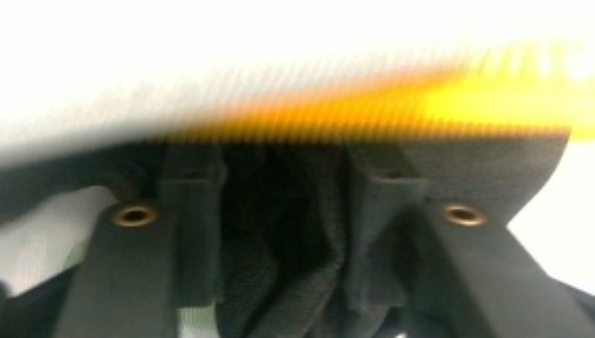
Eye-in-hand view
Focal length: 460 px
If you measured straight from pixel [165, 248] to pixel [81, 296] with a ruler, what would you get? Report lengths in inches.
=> 0.7 in
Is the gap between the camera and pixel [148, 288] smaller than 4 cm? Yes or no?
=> no
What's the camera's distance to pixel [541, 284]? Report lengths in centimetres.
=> 7.2 cm
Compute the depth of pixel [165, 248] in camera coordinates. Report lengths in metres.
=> 0.076 m
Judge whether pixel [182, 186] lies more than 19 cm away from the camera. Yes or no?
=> no
